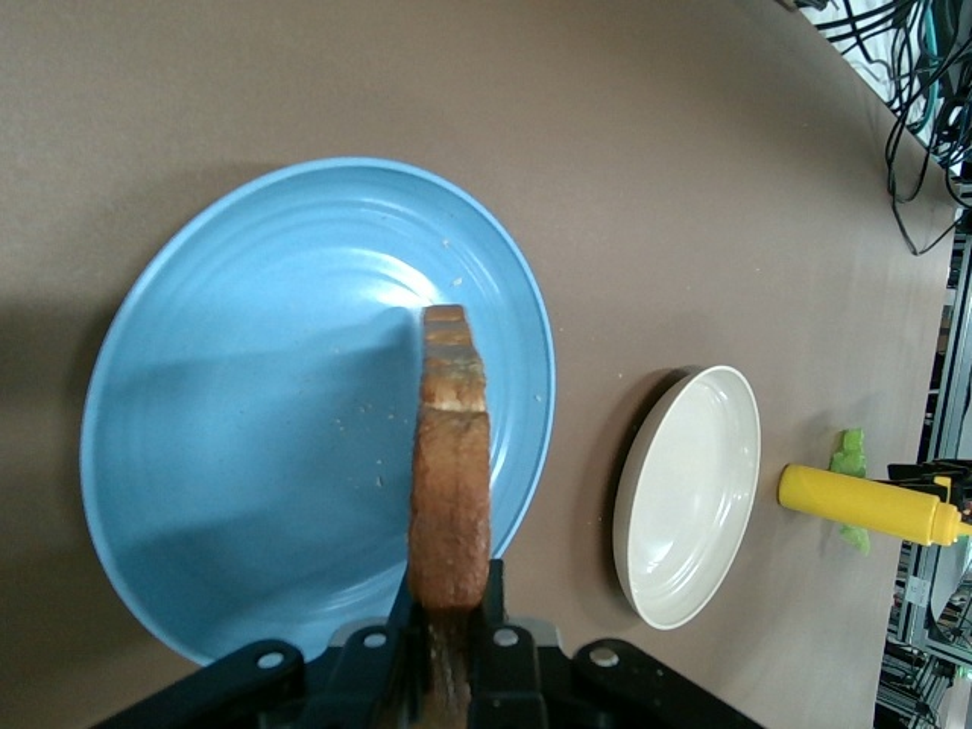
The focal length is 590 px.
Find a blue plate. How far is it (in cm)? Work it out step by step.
Location: (245, 456)
Opposite edges: (88, 523), (534, 283)
Span in pixels = √((534 - 88)² + (523 - 283)²) = 506 px
Actual span ≈ 19.9 cm
Distance = focal length · actual span / span in pixels = 590 · 19.9 / 506 = 23.2 cm
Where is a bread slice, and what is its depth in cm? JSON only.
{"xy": [450, 486], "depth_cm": 12.8}
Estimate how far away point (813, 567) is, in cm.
79.8
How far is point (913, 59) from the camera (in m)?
0.742
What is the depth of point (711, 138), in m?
0.439
